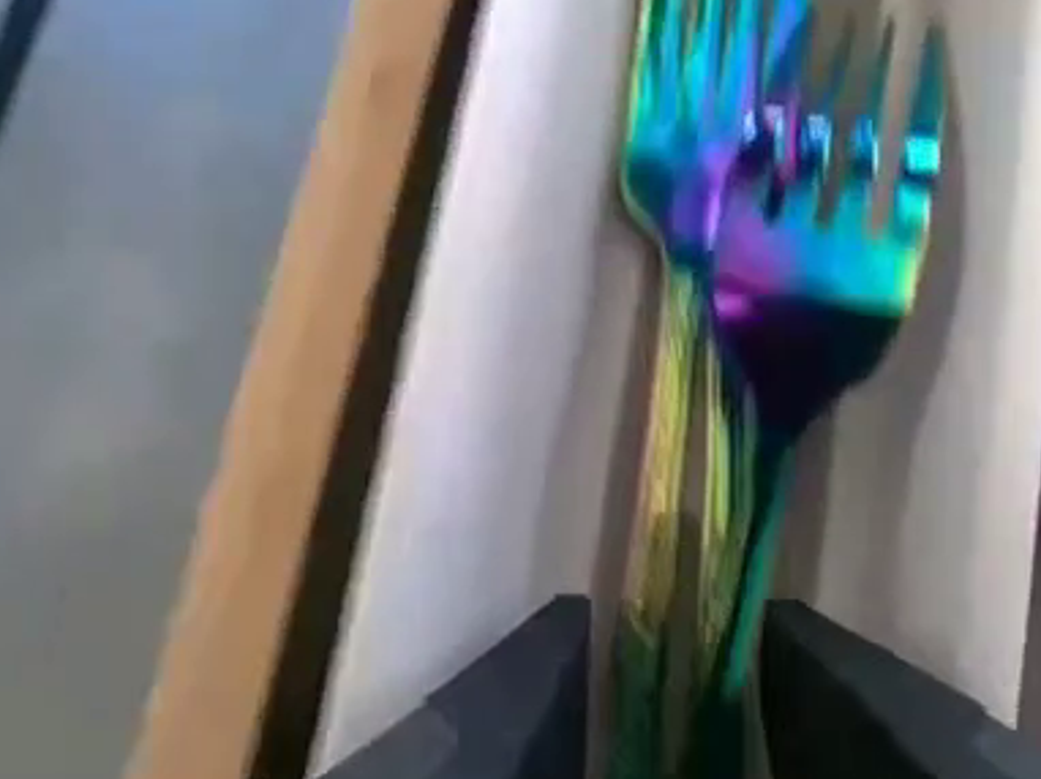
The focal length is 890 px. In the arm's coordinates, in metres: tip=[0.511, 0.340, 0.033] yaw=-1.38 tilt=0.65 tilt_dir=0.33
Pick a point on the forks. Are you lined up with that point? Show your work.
Forks: at (808, 249)
Going straight down, the gripper lands at: (677, 642)
Gap right in the image ~ 0.016 m
Gap up in the image ~ 0.043 m
Image right, in the arm's axes = (cos(yaw), sin(yaw)) = (cos(-1.38), sin(-1.38)) = (0.190, -0.982)
Image up, in the arm's axes = (-sin(yaw), cos(yaw)) = (0.982, 0.190)
Move = gap right * image right + gap up * image up = 0.016 * (0.190, -0.982) + 0.043 * (0.982, 0.190) = (0.045, -0.008) m
Goal = tip + move = (0.511, 0.340) + (0.045, -0.008) = (0.556, 0.332) m
Distance to move = sqrt(0.045**2 + (-0.008)**2) = 0.046 m
Lined up (within 0.02 m)? 0.046 >= 0.02, so no
